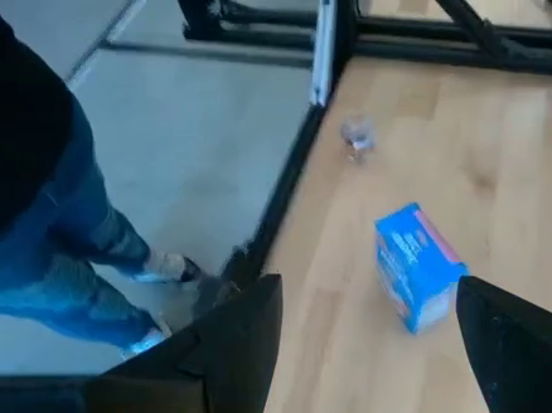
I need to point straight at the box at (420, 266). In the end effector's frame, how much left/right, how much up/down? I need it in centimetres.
5.3 cm right, then 8.4 cm down
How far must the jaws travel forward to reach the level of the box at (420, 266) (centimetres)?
~18.5 cm
